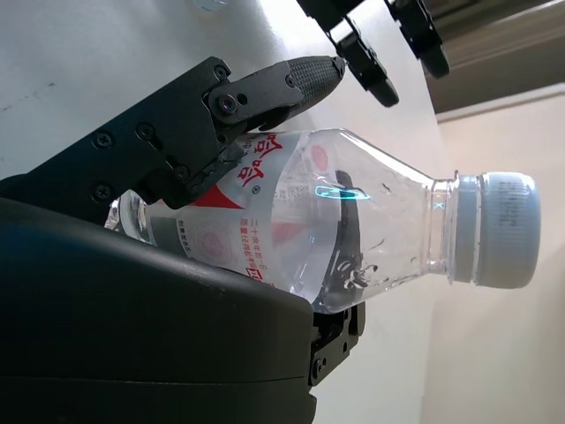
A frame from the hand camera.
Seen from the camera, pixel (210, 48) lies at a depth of 243 mm.
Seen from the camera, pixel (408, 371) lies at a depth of 590 mm.
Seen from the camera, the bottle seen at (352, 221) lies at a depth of 97 mm.
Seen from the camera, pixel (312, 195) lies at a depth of 97 mm.
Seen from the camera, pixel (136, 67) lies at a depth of 193 mm.
